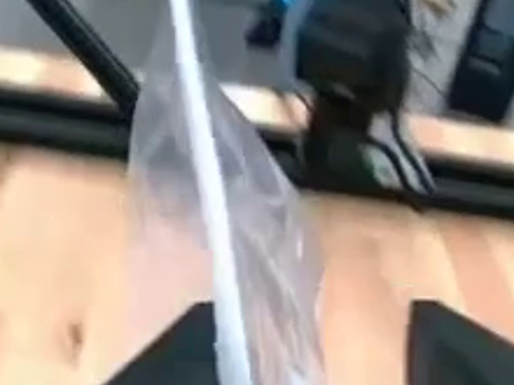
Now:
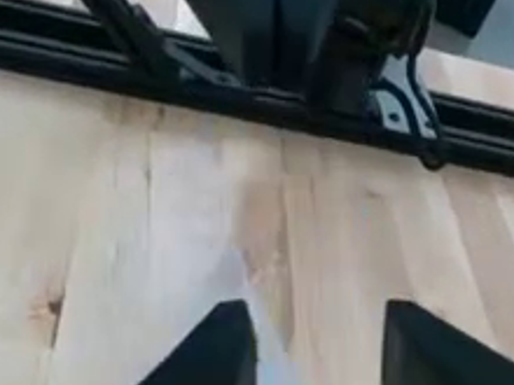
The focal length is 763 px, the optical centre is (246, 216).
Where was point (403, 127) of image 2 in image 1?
[392, 178]
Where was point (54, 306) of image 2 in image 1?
[78, 338]
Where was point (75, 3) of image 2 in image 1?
[97, 89]
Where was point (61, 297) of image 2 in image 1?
[84, 330]
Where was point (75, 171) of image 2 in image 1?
[99, 227]
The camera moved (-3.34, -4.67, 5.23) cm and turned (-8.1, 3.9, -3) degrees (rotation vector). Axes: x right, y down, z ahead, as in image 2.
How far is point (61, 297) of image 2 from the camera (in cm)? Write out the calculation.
In image 1: (84, 330)
Lens distortion: small
With the camera's turn undone = (84, 330) rotated by (8.1, -3.9, 3) degrees = (28, 212)
Disparity in y = 212 - 297 = -85 px
Pixels from centre = 212 - 216 = -4 px
Depth = (focal length * move down - pixels from centre * move ahead) / disparity = (763 * (-4.67) - (-4) * 5.23) / (-85) = (-3563.21 - (-20.92)) / (-85) = -3542.29 / (-85) = 41.7 cm
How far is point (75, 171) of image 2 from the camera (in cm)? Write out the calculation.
In image 1: (99, 227)
Lens distortion: small
With the camera's turn undone = (99, 227) rotated by (8.1, -3.9, 3) degrees = (45, 109)
Disparity in y = 109 - 171 = -62 px
Pixels from centre = 109 - 216 = -107 px
Depth = (focal length * move down - pixels from centre * move ahead) / disparity = (763 * (-4.67) - (-107) * 5.23) / (-62) = (-3563.21 - (-559.61)) / (-62) = -3003.6 / (-62) = 48.4 cm
